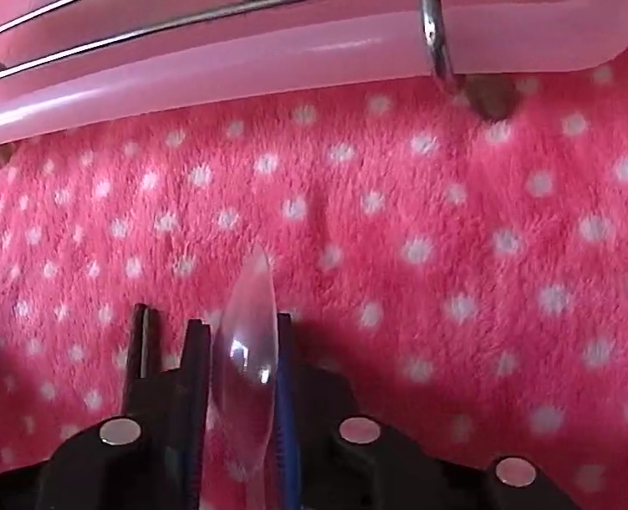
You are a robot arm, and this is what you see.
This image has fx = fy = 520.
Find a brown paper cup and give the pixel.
There isn't a brown paper cup in this view.
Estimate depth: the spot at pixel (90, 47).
12.0 cm.
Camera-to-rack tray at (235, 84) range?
Maybe 11.5 cm.
